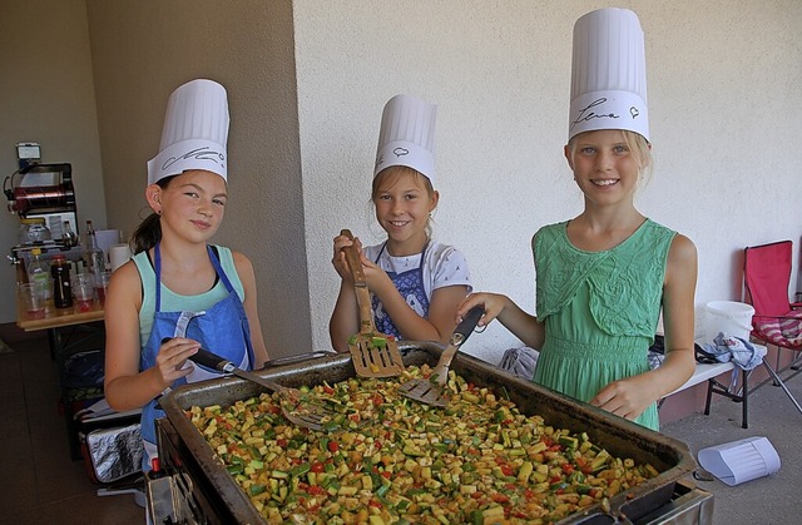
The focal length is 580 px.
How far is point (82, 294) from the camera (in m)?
2.729
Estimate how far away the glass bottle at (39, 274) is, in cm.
286.7
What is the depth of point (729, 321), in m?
2.902
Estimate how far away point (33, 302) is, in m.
2.656
